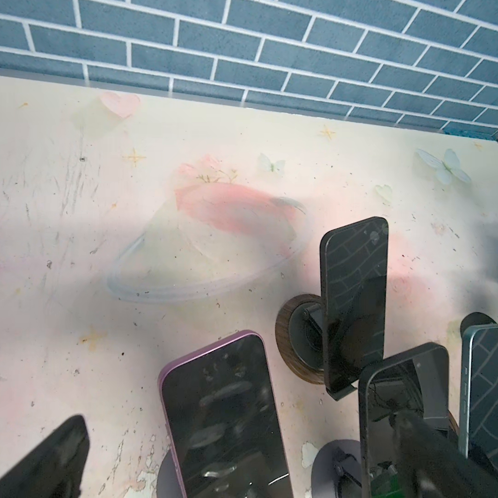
> Looking from the camera, where would a wedge on the glossy black phone near (x=491, y=343) stop it from drifting sideways into the purple-edged phone near (x=215, y=385), left or right?
Left.
> If the glossy black phone near (x=491, y=343) and the purple-edged phone near (x=215, y=385) were swept rightward together in the camera's view, which of the purple-edged phone near (x=215, y=385) or the glossy black phone near (x=491, y=343) would be at the back, liable to be bumped from behind?
The purple-edged phone.
